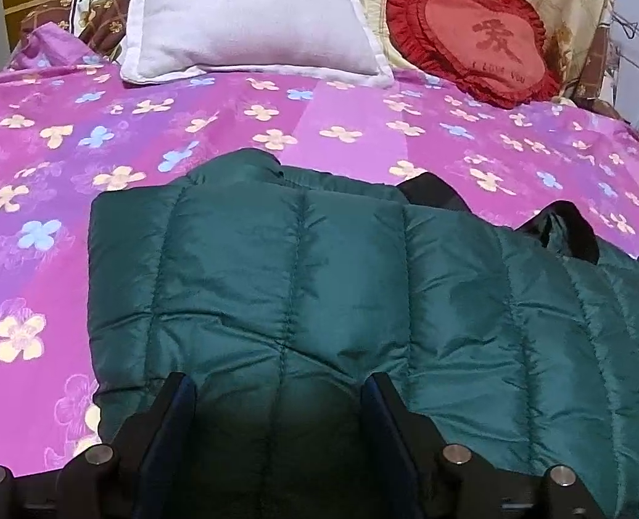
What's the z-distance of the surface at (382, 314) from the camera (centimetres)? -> around 13.4cm
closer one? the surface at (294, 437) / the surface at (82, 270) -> the surface at (294, 437)
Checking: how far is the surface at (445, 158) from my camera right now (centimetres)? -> around 38.1cm
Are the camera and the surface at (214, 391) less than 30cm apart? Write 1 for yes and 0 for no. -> 1
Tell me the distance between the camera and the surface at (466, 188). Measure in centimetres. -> around 34.2cm
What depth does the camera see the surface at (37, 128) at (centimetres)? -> around 32.9cm
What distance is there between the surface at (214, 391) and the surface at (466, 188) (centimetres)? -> around 31.0cm
